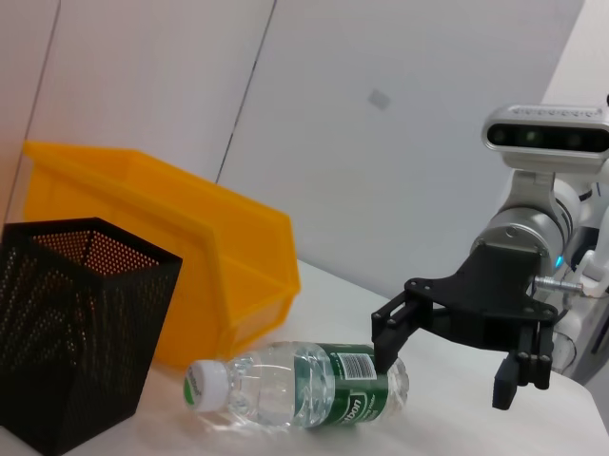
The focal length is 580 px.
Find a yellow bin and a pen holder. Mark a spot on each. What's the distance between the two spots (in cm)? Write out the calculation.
Yellow bin: pixel (238, 287), depth ≈ 53.5 cm
Pen holder: pixel (88, 287), depth ≈ 29.1 cm
Difference in the image plane ≈ 5.5 cm
Depth difference = 53.5 - 29.1 = 24.4 cm
Straight-line distance = sqrt(difference in the image plane^2 + depth difference^2) = sqrt(5.5^2 + 24.4^2) = 25.0 cm
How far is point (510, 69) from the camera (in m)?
0.763
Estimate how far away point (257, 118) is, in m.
0.867
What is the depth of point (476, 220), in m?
0.794
